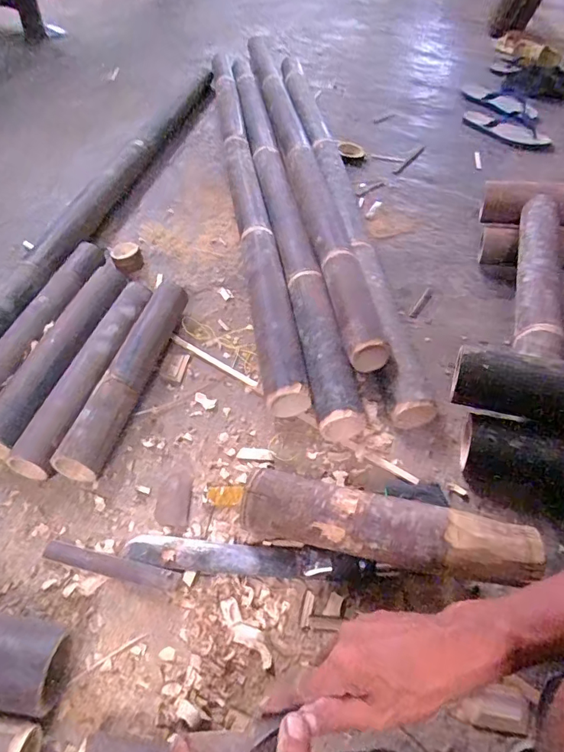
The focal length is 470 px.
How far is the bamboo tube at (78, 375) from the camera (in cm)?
70.7
